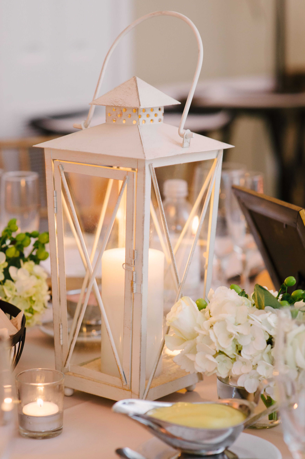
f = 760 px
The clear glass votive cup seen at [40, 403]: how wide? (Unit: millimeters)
About 48 mm
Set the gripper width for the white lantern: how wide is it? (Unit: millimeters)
About 195 mm
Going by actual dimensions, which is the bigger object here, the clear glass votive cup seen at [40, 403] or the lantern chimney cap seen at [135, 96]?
The lantern chimney cap
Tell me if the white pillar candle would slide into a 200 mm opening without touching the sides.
Yes
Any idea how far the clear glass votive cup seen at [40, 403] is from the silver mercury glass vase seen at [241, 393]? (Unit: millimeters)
About 224 mm
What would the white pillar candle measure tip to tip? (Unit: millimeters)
About 153 mm
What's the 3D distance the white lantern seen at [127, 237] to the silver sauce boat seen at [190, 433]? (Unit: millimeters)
About 248 mm
